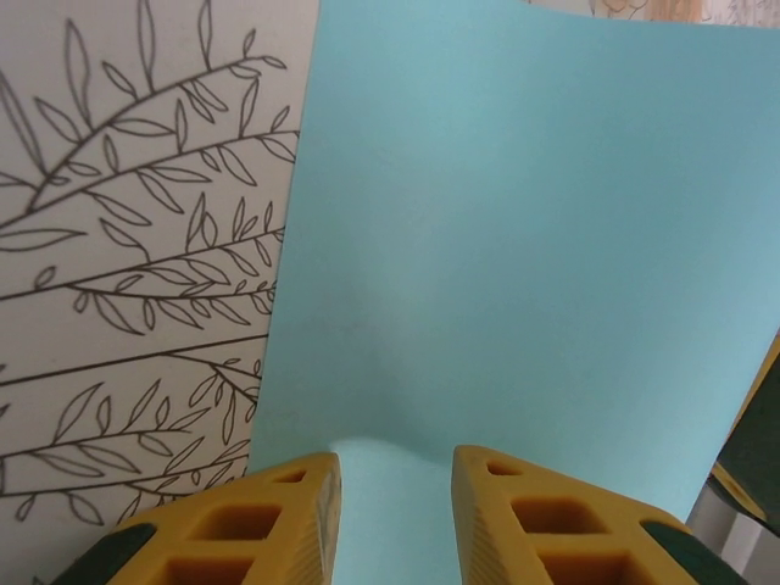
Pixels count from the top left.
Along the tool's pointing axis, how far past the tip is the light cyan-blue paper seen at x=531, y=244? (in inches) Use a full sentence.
The forward distance from the fingertips along the tool axis to the light cyan-blue paper seen at x=531, y=244 is 0.9 in.
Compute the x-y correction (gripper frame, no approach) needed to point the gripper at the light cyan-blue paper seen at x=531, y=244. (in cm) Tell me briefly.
It's 2.8 cm to the right and 3.9 cm up.
